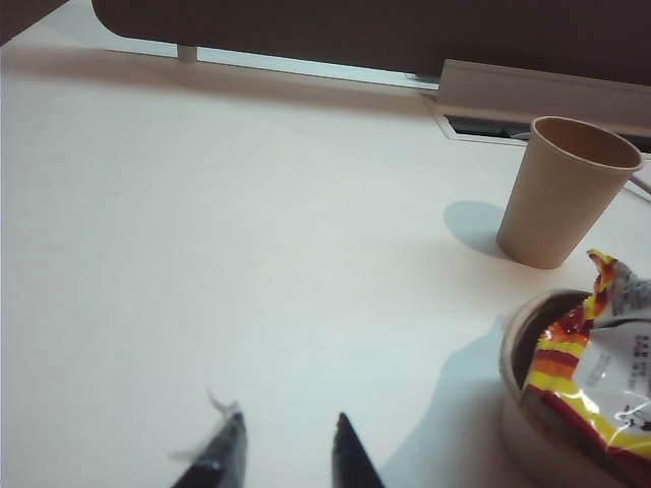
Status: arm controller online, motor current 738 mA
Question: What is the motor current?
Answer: 738 mA

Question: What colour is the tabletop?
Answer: White

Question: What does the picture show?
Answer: A white table with a paper cup and a round container holding a snack packet, with dark gripper tips at the bottom edge.

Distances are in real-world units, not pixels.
Question: How far is the point at (622, 268) to the point at (453, 211)?
Answer: 187 millimeters

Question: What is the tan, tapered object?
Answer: It is a paper cup.

